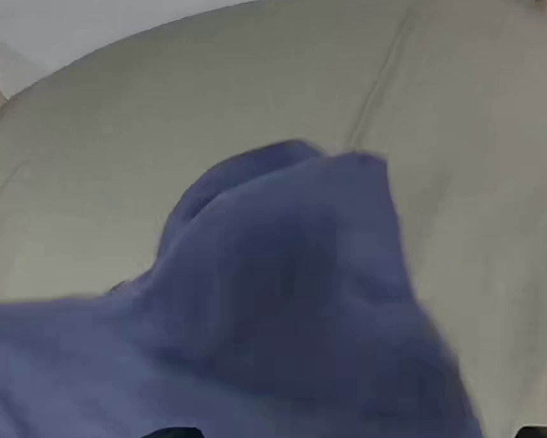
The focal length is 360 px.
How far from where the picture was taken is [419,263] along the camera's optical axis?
0.19 metres

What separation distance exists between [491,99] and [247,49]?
32.7 cm

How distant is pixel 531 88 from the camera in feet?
0.94

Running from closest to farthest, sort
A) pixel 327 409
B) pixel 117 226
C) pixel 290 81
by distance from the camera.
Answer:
pixel 327 409 < pixel 117 226 < pixel 290 81

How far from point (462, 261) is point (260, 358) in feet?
0.42

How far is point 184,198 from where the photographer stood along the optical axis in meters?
0.28

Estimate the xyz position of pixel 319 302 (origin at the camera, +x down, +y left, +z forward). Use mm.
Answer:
(49, -27, 207)

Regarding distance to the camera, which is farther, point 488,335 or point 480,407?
point 488,335

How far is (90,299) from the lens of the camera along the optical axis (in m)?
0.24

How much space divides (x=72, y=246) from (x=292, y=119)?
0.22 m

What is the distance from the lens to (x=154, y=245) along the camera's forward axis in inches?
10.11

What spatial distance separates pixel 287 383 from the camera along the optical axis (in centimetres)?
18.5

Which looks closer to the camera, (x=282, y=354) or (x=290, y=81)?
(x=282, y=354)

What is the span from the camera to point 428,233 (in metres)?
0.20

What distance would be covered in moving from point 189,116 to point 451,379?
1.130 feet

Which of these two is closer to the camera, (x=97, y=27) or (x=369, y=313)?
(x=369, y=313)

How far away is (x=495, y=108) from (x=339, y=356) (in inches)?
9.94

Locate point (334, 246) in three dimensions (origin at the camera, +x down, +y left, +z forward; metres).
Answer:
(0.017, -0.038, 0.226)

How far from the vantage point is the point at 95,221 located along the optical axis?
0.30 meters

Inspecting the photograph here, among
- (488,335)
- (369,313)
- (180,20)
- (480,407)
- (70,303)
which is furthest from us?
(180,20)

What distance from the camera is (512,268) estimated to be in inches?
6.67

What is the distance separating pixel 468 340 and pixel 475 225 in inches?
3.05

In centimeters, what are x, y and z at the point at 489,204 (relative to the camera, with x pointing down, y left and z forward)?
(-1.3, -13.7, 20.3)
